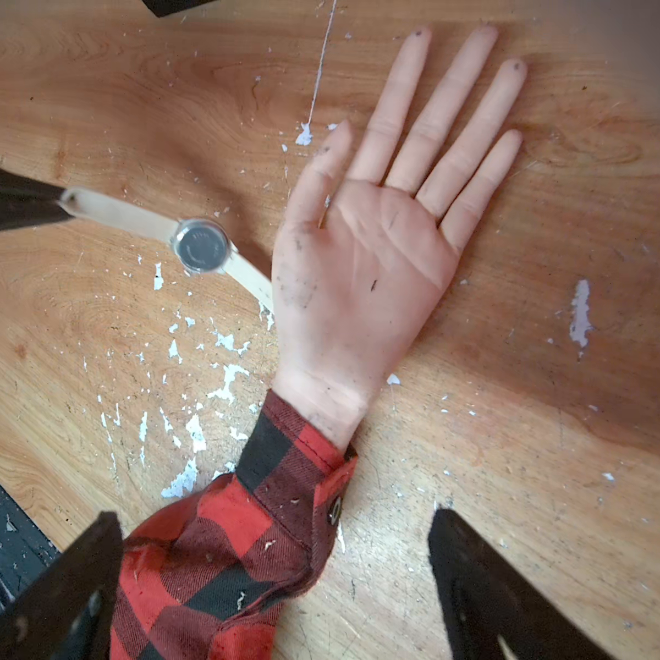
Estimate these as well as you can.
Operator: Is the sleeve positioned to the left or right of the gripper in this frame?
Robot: Left.
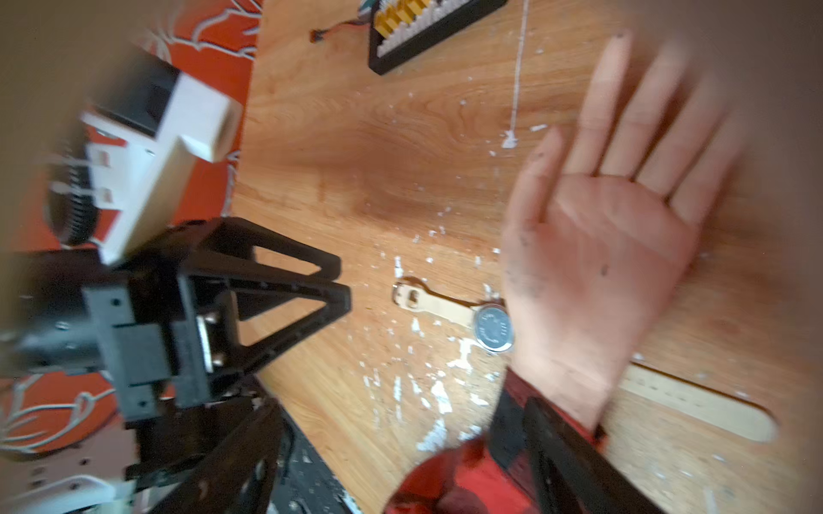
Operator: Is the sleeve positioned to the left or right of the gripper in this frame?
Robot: Right.
